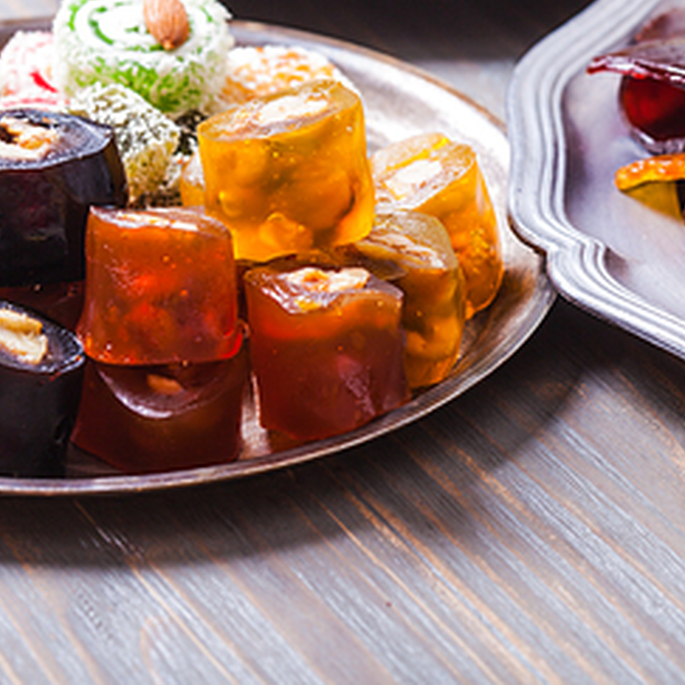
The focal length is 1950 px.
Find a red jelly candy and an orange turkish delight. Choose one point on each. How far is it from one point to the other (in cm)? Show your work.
Red jelly candy: pixel (164, 415), depth ≈ 38.5 cm
Orange turkish delight: pixel (288, 170), depth ≈ 40.3 cm
Offset in the image plane ≈ 5.4 cm
Depth offset = 40.3 − 38.5 = 1.8 cm
Straight-line distance = √(offset in the image plane² + depth offset²) = √(5.4² + 1.8²) = 5.7 cm
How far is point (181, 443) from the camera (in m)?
0.389
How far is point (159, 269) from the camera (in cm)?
38.5
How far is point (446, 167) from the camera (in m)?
0.438
